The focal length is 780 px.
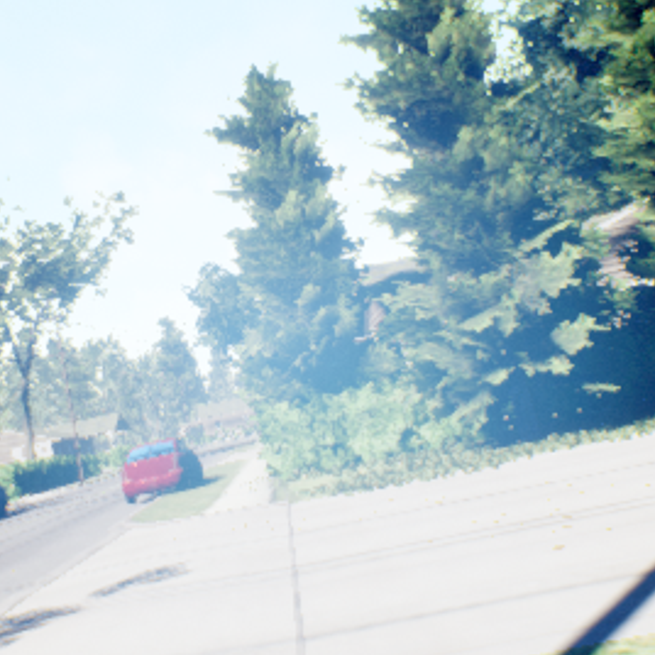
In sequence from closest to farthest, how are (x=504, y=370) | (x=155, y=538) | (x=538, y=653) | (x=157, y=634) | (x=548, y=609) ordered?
(x=538, y=653), (x=548, y=609), (x=157, y=634), (x=155, y=538), (x=504, y=370)

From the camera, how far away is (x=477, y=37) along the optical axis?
17.5 meters

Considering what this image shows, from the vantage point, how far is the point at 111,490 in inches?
1311

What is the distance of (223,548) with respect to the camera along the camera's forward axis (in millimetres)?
10183

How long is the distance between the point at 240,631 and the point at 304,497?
9.10 m

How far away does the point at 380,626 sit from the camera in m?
5.58

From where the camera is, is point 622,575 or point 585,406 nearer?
point 622,575

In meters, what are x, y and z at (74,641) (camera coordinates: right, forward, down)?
(-2.12, 6.35, 2.60)

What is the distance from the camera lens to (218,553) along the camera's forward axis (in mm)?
9839

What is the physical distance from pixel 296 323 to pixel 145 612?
1637 cm

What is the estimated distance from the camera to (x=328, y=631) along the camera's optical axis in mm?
5666

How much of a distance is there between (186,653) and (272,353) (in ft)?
57.4

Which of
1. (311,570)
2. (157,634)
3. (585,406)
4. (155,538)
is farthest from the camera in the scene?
(585,406)

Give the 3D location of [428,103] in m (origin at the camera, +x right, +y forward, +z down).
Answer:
(2.10, 17.54, -4.94)

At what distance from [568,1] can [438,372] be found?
66358 mm

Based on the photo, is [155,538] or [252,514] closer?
[155,538]

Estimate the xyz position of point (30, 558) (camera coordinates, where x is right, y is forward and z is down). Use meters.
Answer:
(-5.26, 13.29, 4.06)

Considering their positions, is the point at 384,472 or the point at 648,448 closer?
the point at 648,448

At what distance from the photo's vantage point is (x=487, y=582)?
629 centimetres

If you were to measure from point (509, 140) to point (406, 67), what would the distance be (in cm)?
272

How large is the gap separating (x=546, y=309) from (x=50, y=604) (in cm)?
1117

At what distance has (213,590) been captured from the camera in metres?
7.64

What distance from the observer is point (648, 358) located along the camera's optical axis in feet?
68.8
